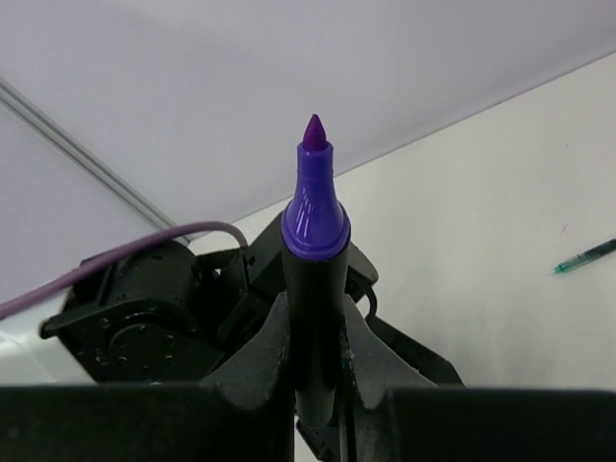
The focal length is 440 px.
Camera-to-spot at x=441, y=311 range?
Maybe 18.4 in.
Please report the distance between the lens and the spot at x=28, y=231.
It's roughly 33.7 in from the lens.
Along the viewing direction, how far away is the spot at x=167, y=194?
It's roughly 40.0 in from the lens.
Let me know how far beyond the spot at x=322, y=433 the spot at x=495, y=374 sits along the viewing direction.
It's 2.9 in farther away.
